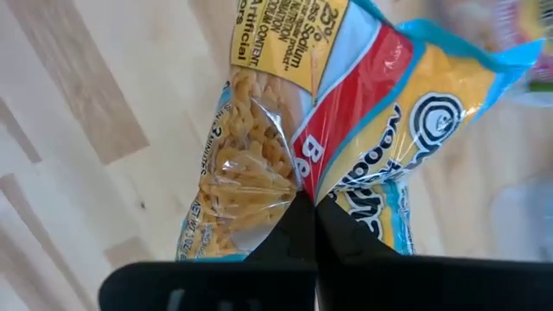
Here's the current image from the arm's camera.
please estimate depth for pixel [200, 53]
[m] Approximately 0.243 m.
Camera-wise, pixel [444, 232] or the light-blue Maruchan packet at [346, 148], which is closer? The light-blue Maruchan packet at [346, 148].
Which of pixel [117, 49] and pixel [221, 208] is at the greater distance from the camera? Pixel [117, 49].
